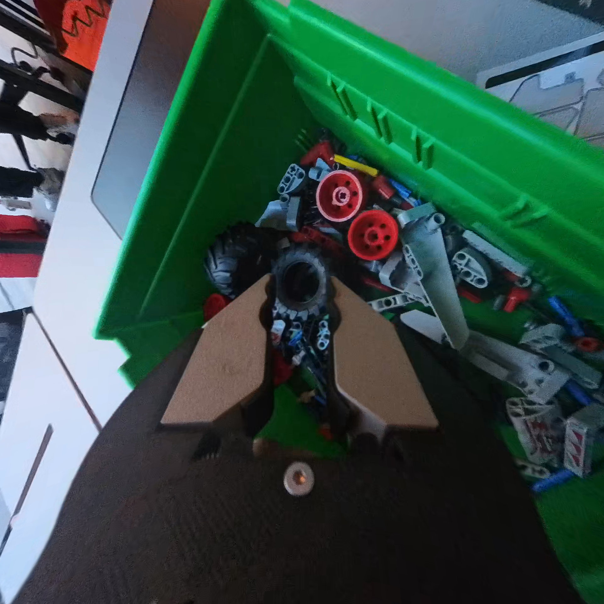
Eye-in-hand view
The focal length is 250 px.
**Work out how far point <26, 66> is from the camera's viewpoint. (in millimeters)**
1619 mm

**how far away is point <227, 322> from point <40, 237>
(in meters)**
2.711 m

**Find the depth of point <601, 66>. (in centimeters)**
12.6 cm

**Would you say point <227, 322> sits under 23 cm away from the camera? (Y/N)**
Y

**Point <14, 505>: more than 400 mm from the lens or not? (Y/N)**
Y

